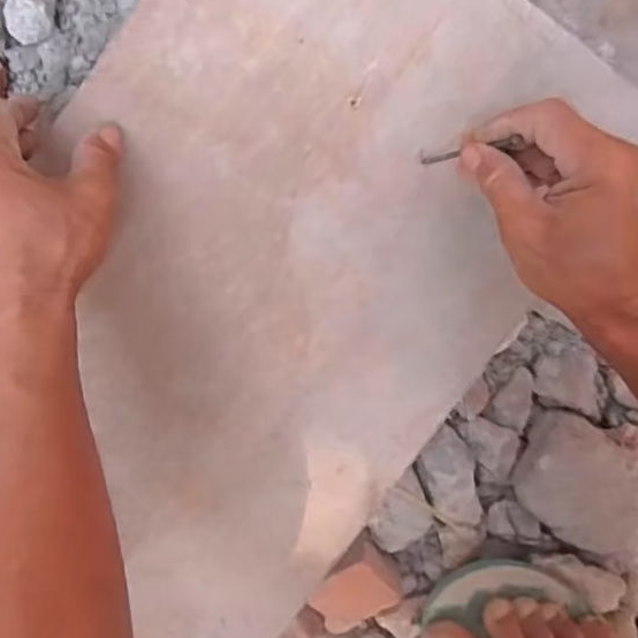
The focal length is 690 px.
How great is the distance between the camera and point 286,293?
0.424 m

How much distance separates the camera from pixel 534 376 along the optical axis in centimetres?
50.3

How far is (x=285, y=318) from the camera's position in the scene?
42.8 cm

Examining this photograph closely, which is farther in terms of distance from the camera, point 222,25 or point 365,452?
point 365,452

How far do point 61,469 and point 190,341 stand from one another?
13.8 cm

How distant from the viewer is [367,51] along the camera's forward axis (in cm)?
39.7

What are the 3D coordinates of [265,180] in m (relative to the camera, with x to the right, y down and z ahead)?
(-0.033, -0.084, 0.409)

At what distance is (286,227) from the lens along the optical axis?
1.364 feet

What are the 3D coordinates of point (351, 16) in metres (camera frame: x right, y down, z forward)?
(0.020, -0.179, 0.391)

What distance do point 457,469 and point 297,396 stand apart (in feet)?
0.402

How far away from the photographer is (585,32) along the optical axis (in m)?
0.424

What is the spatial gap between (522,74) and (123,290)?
0.904ft

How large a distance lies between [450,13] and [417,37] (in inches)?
0.95

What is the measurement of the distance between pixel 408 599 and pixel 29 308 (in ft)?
1.133

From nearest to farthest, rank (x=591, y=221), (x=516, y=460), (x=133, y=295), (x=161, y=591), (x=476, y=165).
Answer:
(x=591, y=221) → (x=476, y=165) → (x=133, y=295) → (x=161, y=591) → (x=516, y=460)

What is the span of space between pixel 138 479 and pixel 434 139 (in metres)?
0.279

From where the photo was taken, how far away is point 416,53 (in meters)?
0.401

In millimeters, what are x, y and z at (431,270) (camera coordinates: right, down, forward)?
(69, -31, 432)

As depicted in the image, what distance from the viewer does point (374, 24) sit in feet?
1.294

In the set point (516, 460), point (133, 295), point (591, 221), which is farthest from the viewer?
point (516, 460)

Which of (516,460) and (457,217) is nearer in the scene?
(457,217)

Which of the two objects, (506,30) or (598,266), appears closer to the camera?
(598,266)

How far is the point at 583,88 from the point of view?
1.366ft
